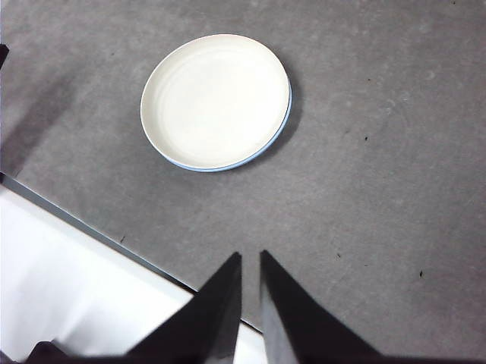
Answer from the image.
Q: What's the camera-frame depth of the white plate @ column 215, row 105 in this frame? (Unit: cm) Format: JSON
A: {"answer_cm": 47.6}
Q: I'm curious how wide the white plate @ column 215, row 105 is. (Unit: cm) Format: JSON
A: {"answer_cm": 20.1}
